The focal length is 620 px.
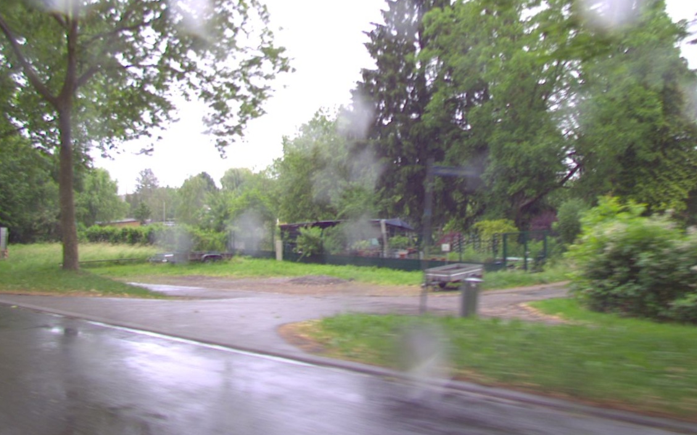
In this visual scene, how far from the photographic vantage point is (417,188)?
43205 millimetres

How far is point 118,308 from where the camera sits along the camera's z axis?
11.4m

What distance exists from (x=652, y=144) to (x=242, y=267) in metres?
24.2

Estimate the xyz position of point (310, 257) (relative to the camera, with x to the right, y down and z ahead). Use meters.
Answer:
(-2.23, 2.30, 35.90)

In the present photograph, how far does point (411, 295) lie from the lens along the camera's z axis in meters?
19.2

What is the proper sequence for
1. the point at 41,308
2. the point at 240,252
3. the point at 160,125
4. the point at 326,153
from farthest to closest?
the point at 326,153 → the point at 240,252 → the point at 160,125 → the point at 41,308

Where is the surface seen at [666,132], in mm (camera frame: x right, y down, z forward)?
(17834, -4619, 34321)

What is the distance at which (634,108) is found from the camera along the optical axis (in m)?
36.1

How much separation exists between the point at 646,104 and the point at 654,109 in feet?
1.96

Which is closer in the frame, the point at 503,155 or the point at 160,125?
the point at 160,125

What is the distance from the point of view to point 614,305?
52.2 ft

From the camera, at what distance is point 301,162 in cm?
5021

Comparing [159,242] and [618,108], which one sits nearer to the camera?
[618,108]

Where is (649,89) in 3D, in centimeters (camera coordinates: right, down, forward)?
(1608, -666, 3267)

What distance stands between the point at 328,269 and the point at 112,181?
54382 mm

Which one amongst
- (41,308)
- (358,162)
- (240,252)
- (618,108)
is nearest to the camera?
(41,308)

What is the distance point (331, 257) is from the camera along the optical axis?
3438cm

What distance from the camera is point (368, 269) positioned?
1189 inches

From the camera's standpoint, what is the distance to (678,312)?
46.9 ft

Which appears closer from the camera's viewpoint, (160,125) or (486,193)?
(160,125)

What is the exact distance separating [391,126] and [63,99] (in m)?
27.7

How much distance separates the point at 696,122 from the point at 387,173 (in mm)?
19143

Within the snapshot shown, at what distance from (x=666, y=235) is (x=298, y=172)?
125 ft
